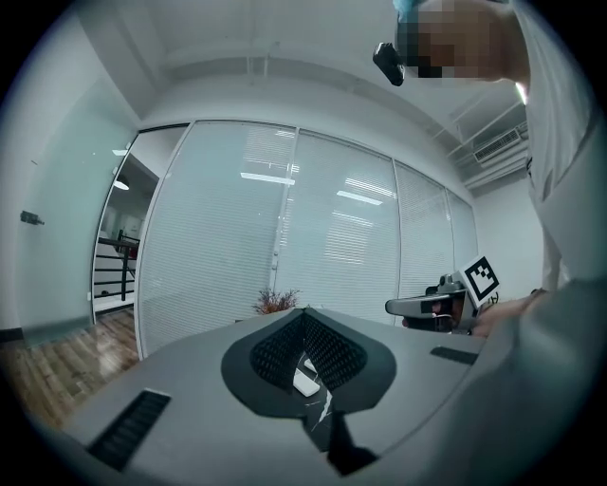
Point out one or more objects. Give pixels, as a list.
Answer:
- white remote [305, 383]

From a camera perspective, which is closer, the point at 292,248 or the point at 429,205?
the point at 292,248

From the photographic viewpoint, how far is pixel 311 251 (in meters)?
1.020

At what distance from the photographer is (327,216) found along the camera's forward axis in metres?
1.081

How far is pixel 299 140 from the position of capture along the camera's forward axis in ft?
3.804

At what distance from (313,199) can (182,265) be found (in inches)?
42.94

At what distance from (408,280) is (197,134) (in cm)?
241.6

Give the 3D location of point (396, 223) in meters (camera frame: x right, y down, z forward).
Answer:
(0.878, -0.168, 1.192)

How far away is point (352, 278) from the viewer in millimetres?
1039

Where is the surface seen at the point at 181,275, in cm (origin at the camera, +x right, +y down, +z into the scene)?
(-86.4, 24.4, 82.9)

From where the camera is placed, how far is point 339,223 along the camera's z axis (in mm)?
1088

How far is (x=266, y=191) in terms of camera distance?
3.387 ft

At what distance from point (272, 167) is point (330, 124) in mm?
830

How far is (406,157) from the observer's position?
1378 millimetres

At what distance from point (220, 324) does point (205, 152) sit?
1.385 meters

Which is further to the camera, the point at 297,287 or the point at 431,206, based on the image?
the point at 431,206

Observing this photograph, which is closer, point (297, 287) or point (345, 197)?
point (297, 287)

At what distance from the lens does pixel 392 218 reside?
1.189 m
